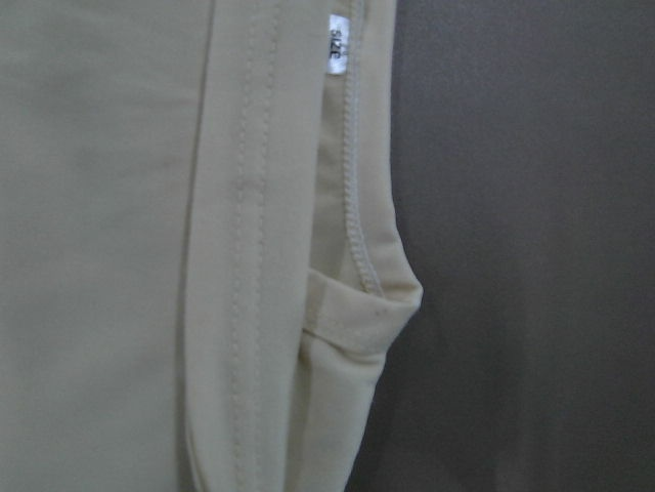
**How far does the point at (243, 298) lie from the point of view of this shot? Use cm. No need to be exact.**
14 centimetres.

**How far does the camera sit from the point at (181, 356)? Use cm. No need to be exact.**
14 centimetres.

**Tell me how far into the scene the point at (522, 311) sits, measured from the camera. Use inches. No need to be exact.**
6 inches.

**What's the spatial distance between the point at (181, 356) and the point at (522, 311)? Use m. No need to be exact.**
0.11 metres.

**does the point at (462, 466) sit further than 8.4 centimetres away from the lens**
Yes.

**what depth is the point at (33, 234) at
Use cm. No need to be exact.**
14 centimetres.

